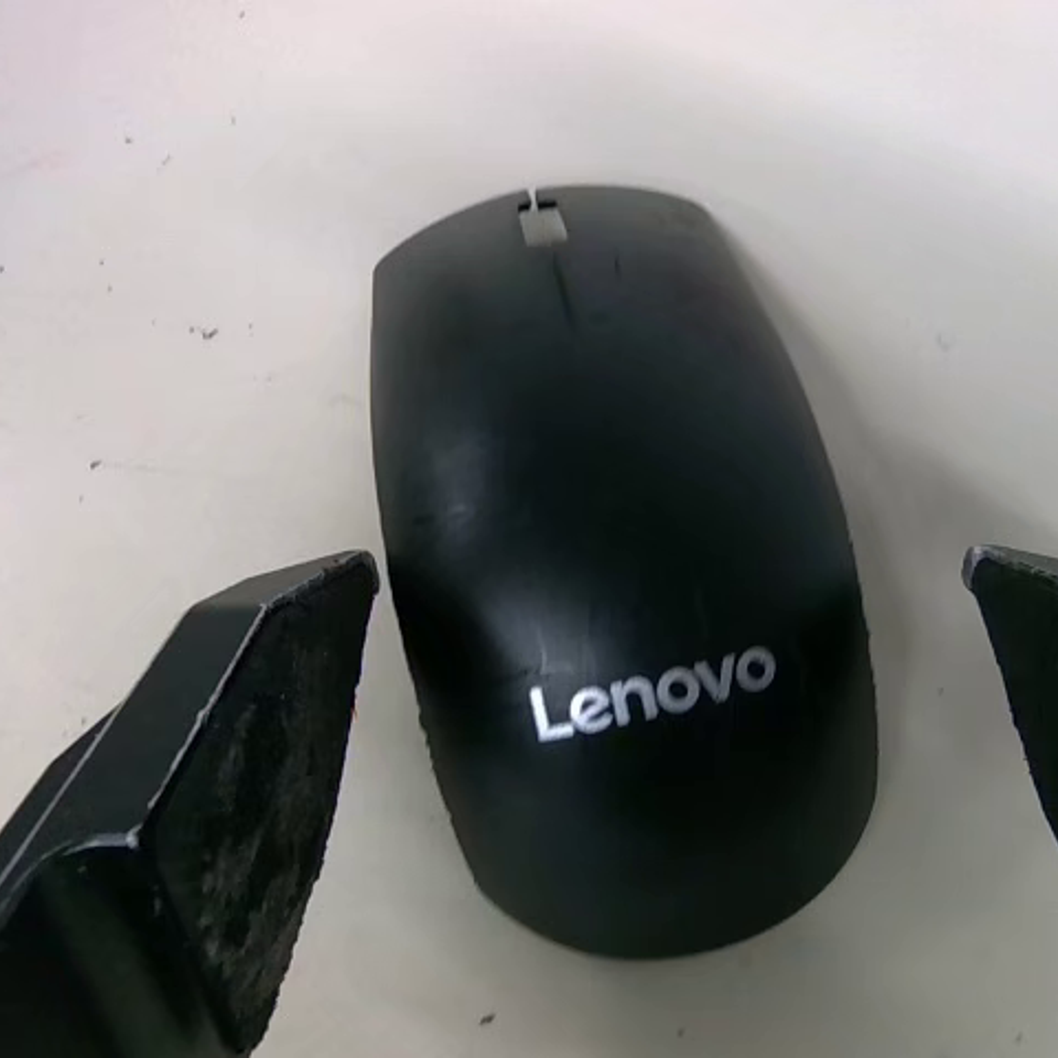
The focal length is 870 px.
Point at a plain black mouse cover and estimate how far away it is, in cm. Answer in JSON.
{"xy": [624, 578], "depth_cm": 9.5}
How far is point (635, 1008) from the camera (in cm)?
9.7
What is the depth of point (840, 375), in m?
0.133
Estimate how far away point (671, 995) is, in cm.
9.7
